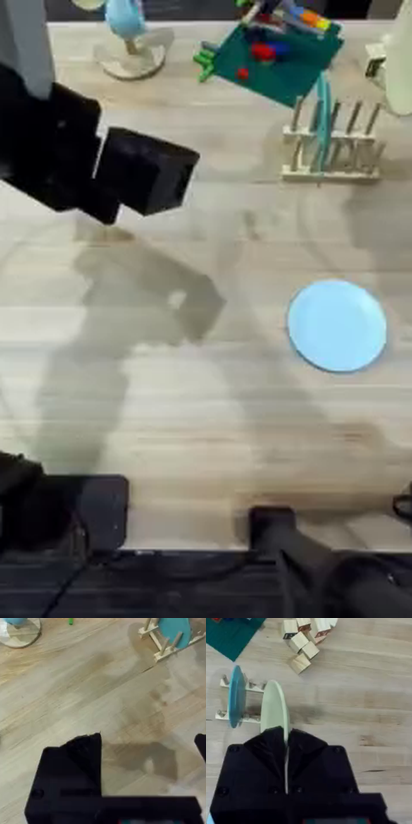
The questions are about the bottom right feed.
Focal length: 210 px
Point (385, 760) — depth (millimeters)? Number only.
531
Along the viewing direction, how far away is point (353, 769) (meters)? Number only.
0.506
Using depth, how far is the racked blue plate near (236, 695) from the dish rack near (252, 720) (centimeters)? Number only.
10.8
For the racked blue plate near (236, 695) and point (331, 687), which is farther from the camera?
point (331, 687)
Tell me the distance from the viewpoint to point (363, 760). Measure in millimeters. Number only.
515
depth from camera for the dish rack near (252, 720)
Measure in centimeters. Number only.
42.7
